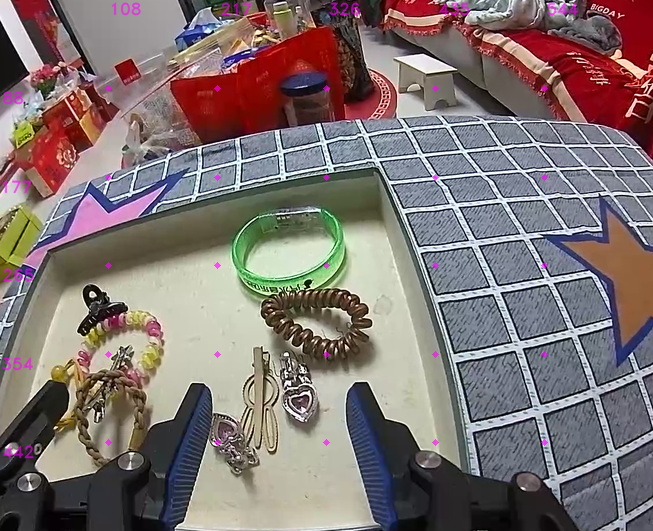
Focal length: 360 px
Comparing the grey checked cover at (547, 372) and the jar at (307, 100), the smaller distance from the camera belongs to the grey checked cover.
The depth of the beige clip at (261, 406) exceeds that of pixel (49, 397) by 5 centimetres.
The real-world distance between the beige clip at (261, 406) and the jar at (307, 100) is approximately 58 centimetres.
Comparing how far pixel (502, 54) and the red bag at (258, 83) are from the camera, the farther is pixel (502, 54).
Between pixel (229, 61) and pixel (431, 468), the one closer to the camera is pixel (431, 468).
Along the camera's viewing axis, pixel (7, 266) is 116 centimetres out.
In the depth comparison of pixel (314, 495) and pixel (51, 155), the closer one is pixel (314, 495).
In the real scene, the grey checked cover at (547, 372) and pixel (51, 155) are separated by 240 centimetres, point to point.
